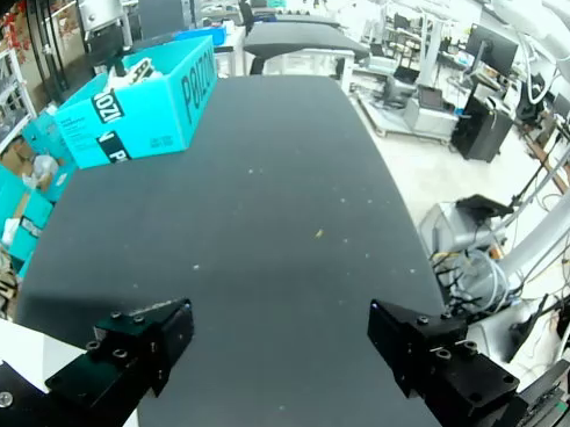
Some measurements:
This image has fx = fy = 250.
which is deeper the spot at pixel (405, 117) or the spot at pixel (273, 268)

It would be the spot at pixel (405, 117).

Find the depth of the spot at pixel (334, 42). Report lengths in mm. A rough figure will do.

The camera is 1170 millimeters from the spot at pixel (334, 42).

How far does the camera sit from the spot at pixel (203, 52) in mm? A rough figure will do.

Maybe 490 millimeters.

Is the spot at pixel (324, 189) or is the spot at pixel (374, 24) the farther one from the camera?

It would be the spot at pixel (374, 24).

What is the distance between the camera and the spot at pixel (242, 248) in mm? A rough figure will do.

306 millimeters from the camera.

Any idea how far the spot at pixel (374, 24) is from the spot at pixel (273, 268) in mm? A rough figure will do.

I get 4207 millimeters.

